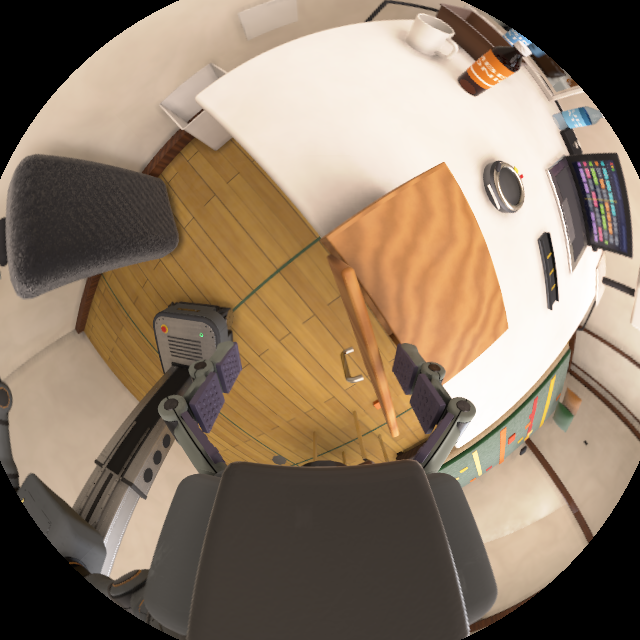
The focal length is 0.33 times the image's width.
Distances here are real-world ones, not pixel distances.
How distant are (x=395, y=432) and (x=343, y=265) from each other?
0.151 m

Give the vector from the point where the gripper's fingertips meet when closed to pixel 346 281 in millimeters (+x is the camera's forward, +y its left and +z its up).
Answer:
(-23, -16, 46)

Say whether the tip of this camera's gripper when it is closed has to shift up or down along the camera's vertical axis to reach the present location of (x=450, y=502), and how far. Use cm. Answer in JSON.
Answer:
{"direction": "down", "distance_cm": 1.8}

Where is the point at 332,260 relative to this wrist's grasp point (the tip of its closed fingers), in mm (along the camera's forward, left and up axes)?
(34, -12, 75)

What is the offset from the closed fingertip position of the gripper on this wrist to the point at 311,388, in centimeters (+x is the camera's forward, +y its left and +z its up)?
(116.5, 5.3, -41.5)

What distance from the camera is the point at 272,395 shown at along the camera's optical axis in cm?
131.8

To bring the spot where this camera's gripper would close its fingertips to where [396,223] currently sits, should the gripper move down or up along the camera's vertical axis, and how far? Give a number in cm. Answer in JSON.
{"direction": "up", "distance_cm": 10.0}

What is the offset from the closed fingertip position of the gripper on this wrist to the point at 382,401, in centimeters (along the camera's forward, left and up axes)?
(1.2, -5.0, -3.8)

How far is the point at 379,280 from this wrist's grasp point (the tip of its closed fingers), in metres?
0.078

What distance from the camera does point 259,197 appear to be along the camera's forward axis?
2.927ft

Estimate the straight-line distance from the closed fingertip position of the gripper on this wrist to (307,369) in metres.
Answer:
1.146

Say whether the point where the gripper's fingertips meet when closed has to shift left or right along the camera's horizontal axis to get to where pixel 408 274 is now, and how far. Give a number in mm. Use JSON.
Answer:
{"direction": "right", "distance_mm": 74}

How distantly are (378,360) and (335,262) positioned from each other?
7.7 centimetres

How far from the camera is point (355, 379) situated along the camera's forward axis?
0.249 m

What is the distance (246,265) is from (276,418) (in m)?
1.073

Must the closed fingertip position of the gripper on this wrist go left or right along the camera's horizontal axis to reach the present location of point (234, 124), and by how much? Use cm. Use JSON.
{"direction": "left", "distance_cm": 13.7}

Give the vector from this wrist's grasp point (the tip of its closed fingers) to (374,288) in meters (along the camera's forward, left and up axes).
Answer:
(0.025, -0.045, 0.050)

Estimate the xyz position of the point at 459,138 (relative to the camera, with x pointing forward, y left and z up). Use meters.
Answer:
(0.222, -0.257, 0.335)

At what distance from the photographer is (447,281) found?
0.530 feet

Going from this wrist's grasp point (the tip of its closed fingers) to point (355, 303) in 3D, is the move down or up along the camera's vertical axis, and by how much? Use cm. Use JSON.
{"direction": "up", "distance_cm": 3.4}
